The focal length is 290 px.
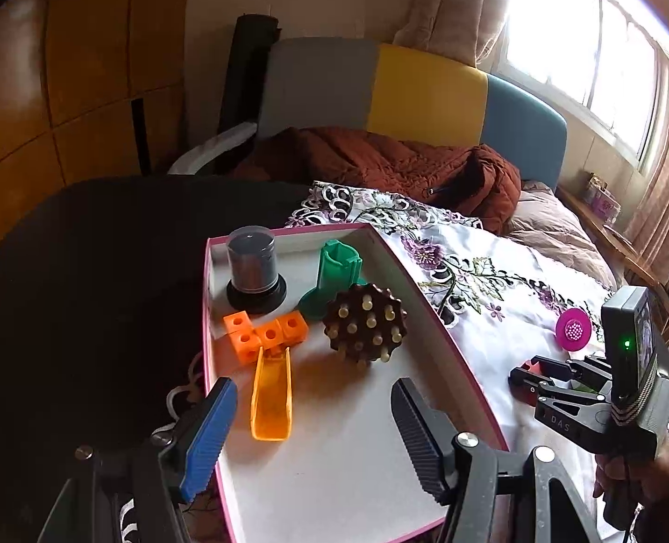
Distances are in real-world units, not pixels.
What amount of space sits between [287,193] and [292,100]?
0.614m

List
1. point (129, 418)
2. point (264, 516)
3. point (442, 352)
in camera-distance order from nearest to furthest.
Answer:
point (264, 516)
point (129, 418)
point (442, 352)

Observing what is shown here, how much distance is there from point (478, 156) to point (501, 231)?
22.1 cm

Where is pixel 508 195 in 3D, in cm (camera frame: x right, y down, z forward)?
(44.7, -20.5, 62.5)

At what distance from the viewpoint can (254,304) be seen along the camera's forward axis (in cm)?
24.4

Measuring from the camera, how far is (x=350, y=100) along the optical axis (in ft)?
2.698

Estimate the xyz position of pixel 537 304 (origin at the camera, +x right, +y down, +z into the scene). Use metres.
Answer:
(0.291, 0.037, 0.336)

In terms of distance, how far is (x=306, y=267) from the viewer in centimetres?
30.5

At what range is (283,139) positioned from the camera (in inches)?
30.74

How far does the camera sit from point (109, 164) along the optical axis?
74.6 cm

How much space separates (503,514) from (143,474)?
248 millimetres

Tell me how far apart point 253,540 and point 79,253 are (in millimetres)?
413

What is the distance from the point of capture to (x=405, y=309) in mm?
274

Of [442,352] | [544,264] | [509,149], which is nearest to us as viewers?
[442,352]

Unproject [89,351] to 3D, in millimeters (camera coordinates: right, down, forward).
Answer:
(-230, 68, 189)

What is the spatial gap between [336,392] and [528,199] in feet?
2.655

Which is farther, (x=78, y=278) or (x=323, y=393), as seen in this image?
(x=78, y=278)

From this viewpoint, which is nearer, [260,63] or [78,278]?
[78,278]

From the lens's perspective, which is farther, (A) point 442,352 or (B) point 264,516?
(A) point 442,352

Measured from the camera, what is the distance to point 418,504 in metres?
0.139

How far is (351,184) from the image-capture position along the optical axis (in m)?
0.616

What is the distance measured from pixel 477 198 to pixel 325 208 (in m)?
0.423

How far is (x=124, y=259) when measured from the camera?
29.0 cm
